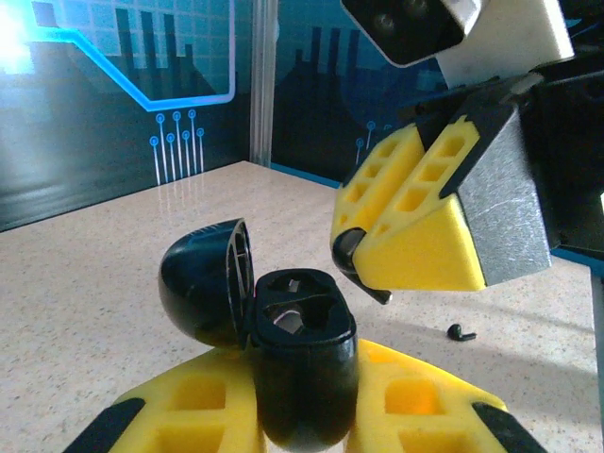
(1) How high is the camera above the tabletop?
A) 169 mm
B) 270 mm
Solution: B) 270 mm
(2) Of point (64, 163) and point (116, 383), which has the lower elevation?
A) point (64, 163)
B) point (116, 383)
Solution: B) point (116, 383)
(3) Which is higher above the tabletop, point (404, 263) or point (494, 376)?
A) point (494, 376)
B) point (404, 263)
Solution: B) point (404, 263)
